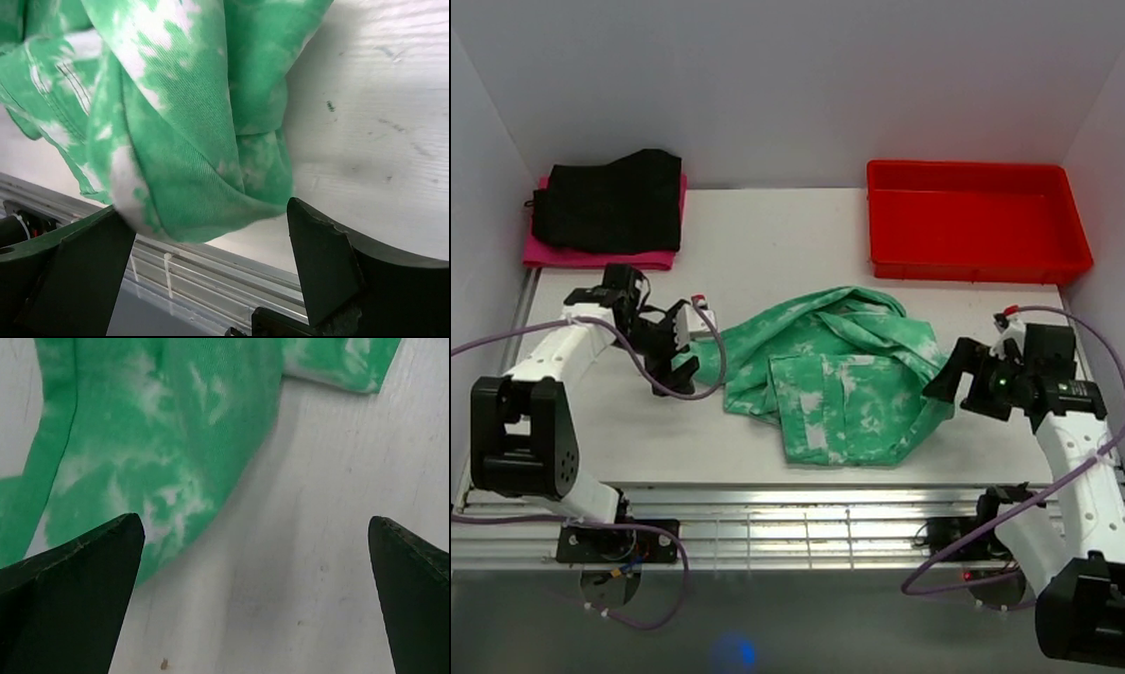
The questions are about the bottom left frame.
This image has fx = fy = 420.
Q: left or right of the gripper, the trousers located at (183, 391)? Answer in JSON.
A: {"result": "left"}
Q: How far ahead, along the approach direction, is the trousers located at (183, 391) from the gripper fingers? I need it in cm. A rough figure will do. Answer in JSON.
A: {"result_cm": 6}
